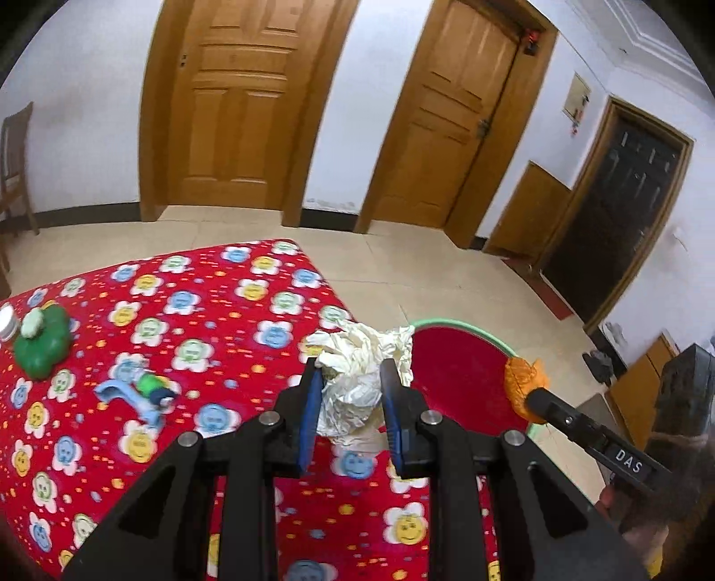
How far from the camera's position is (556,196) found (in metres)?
1.825

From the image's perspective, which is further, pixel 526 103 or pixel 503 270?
pixel 503 270

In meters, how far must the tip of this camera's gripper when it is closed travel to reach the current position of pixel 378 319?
1.065

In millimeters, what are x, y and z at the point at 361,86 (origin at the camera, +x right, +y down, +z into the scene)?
(35, -1047, 1083)

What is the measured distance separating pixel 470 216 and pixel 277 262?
1.959 meters

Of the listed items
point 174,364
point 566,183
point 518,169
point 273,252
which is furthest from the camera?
point 566,183

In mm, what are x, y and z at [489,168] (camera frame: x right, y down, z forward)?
(1000, -940, 1697)

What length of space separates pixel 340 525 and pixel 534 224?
2.596m

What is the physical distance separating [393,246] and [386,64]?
1116 mm

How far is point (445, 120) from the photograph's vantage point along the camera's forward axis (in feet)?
5.004

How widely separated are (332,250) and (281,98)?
933mm

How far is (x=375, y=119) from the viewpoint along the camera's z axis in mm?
1231

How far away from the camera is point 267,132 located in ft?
4.298

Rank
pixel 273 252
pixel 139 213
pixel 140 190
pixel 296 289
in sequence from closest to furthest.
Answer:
1. pixel 296 289
2. pixel 273 252
3. pixel 140 190
4. pixel 139 213

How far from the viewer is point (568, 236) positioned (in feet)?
6.498

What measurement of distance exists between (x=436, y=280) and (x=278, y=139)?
124.8 cm

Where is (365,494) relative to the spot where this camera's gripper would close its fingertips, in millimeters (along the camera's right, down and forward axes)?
(9, 119, 43)

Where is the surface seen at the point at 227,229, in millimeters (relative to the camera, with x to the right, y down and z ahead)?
(-700, -362, 1373)

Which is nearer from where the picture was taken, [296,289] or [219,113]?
[296,289]

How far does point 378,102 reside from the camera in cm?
116.7

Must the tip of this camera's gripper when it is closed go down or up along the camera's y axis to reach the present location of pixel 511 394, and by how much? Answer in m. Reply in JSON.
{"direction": "down", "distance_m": 0.038}

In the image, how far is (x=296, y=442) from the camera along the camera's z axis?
0.069 meters

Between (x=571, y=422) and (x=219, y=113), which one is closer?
(x=571, y=422)

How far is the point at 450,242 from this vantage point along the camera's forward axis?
2.071 meters

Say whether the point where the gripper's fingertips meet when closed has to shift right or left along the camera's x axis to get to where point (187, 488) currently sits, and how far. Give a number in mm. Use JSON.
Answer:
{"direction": "left", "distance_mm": 39}

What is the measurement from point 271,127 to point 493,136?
5.067 ft

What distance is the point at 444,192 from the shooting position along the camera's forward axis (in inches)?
77.03
